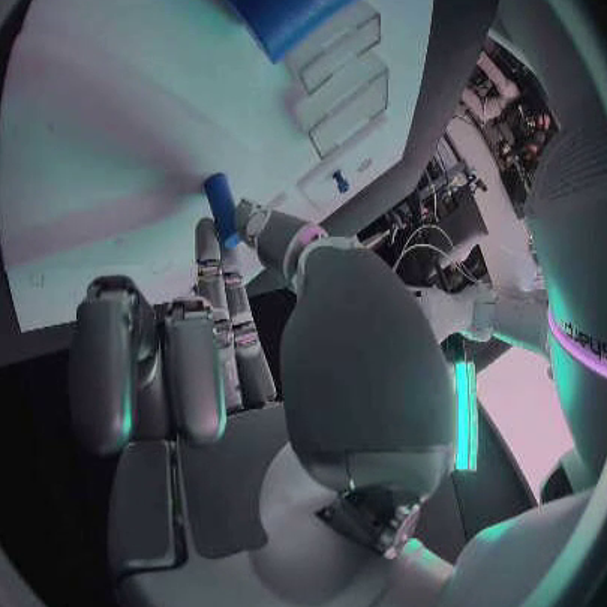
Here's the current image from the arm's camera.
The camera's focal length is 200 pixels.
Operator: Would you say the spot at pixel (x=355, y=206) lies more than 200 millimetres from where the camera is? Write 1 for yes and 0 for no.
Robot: 1
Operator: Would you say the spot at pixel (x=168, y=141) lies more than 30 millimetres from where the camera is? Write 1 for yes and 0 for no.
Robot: 1
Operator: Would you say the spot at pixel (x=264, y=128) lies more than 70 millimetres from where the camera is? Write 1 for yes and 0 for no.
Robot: 1
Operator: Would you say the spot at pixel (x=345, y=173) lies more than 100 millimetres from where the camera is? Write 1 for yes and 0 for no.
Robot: 1
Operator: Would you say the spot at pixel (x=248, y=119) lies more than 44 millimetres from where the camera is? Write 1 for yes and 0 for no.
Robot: 1
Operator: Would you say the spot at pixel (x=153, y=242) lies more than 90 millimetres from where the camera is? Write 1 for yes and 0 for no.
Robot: 1
